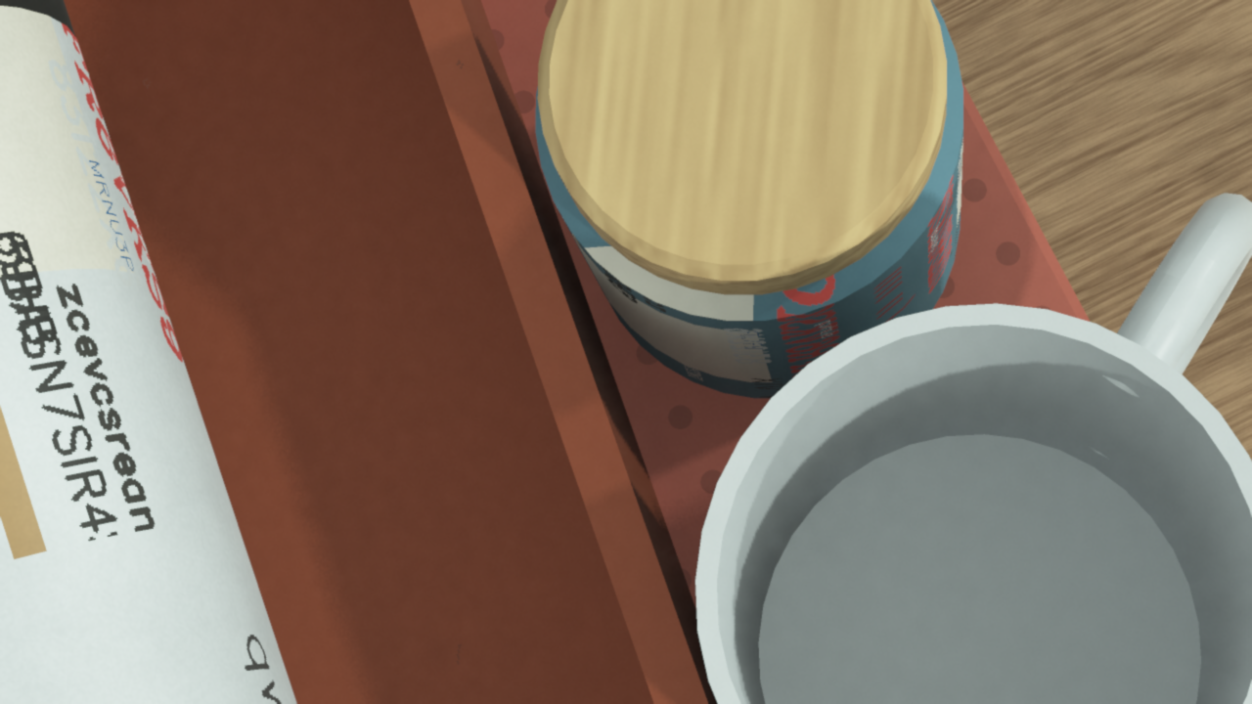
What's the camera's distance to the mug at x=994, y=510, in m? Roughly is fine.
0.54 m

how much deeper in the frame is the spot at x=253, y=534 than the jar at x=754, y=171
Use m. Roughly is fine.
0.10 m

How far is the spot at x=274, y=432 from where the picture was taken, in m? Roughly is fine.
0.56 m

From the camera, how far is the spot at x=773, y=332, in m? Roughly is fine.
0.48 m

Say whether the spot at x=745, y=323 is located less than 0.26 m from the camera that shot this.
no

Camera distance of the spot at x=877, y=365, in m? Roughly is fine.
0.45 m

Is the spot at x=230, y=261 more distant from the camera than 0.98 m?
no

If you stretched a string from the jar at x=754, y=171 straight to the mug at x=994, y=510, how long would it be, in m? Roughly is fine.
0.11 m

